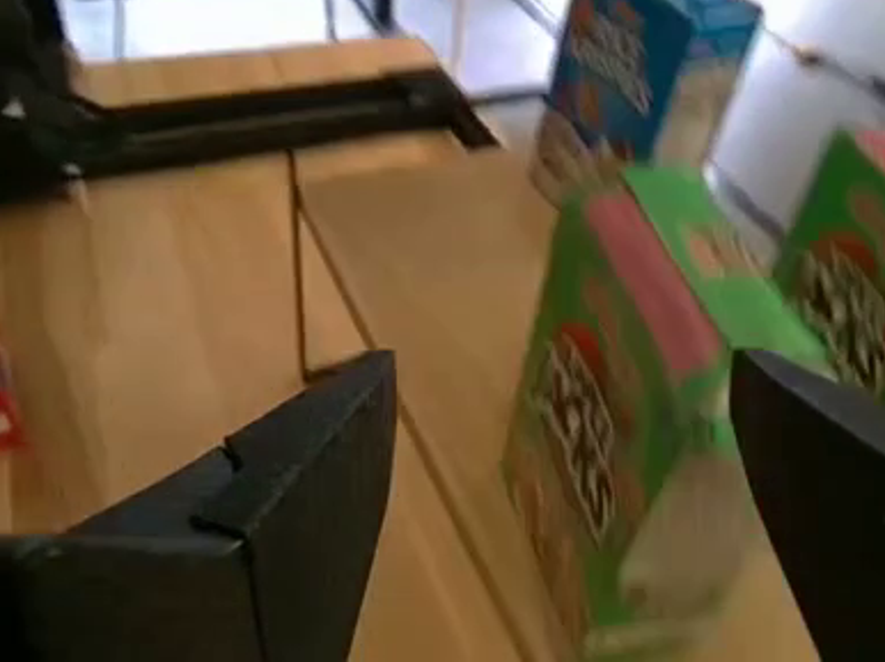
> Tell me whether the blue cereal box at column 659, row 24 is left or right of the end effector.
right
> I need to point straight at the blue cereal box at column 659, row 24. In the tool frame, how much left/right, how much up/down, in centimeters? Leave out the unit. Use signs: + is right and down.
[5.0, -3.7]
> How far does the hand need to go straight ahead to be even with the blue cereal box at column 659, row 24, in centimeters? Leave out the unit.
20.9
